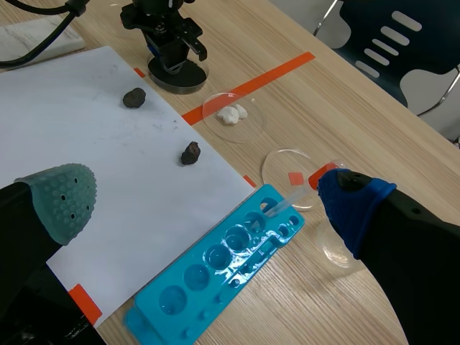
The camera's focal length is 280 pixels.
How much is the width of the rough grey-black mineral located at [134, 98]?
2.5 cm

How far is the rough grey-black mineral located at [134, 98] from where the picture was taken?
34.3 cm

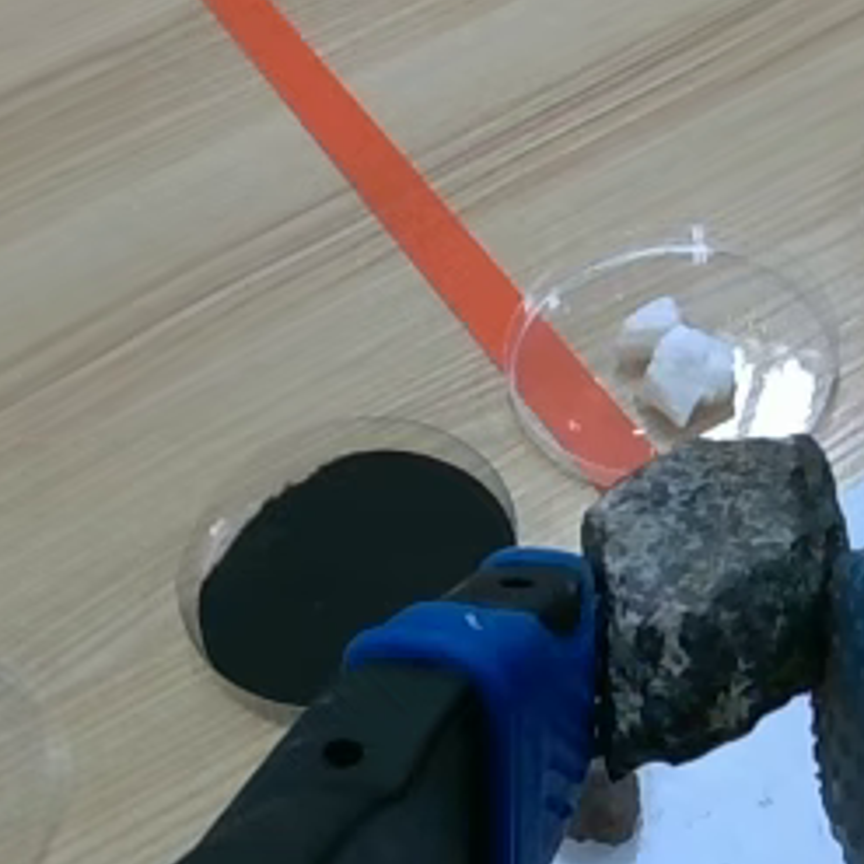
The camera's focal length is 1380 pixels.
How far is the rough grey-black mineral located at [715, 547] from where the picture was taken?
14.4 cm

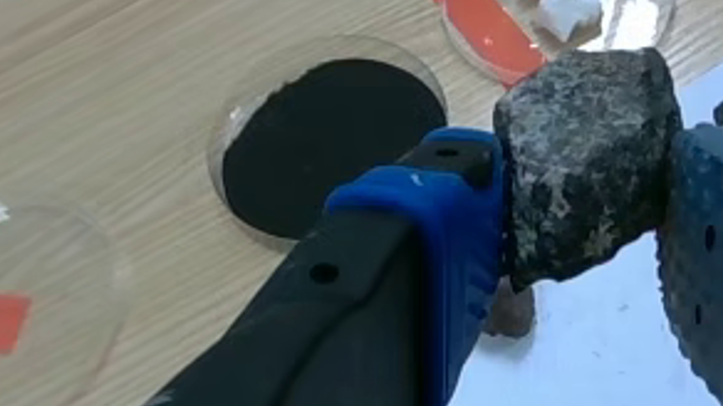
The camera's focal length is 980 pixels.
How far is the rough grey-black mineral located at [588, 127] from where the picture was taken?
14.3 cm

